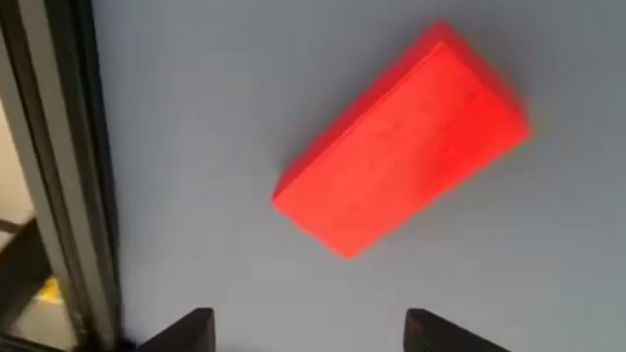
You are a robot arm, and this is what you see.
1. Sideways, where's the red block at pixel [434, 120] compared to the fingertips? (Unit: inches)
0.9 right
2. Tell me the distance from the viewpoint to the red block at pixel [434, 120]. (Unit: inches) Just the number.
3.8
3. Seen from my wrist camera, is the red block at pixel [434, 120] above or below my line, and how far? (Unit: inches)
1.8 up
